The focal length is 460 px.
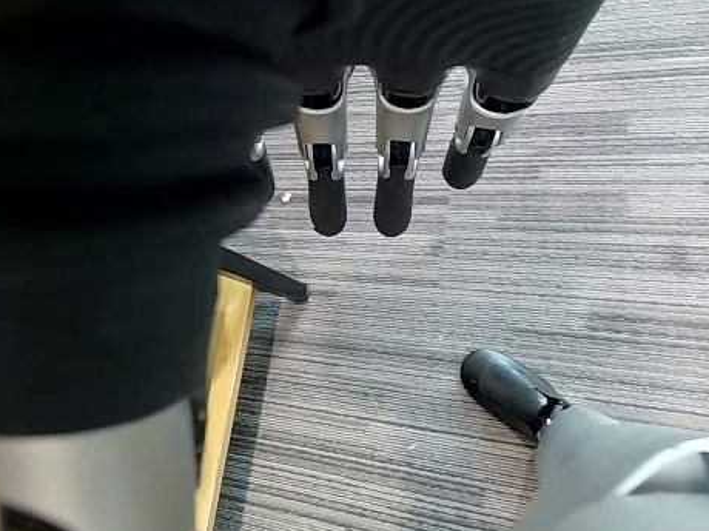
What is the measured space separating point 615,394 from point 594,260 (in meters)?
0.145

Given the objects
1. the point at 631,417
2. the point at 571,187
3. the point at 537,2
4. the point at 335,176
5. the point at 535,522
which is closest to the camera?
the point at 537,2

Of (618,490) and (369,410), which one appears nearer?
(618,490)

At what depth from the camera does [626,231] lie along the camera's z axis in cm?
51.6

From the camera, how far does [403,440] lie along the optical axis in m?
0.556

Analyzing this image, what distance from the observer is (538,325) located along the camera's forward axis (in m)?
0.529

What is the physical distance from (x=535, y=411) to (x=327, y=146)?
0.443 meters

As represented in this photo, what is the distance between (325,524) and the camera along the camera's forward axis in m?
0.567

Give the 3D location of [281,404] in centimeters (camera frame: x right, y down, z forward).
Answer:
(-9.5, 18.0, 61.6)

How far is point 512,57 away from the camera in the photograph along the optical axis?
0.255 ft

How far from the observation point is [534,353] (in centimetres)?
52.5

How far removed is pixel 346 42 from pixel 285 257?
601 mm

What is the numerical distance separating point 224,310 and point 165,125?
1.729 feet

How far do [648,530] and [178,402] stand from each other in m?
0.145

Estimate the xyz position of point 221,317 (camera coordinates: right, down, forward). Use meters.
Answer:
(-0.156, 0.061, 0.552)

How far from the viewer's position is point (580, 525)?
15.3cm

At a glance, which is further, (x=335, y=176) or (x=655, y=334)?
(x=655, y=334)

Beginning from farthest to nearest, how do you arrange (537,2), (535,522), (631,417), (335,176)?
(631,417) > (535,522) > (335,176) > (537,2)

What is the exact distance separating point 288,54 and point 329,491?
597 mm

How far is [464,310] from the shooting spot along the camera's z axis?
56.0 centimetres

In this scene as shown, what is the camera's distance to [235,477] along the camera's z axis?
2.022ft

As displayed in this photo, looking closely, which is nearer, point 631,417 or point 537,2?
point 537,2

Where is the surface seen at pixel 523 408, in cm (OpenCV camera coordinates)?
(17.7, 15.0, 49.0)
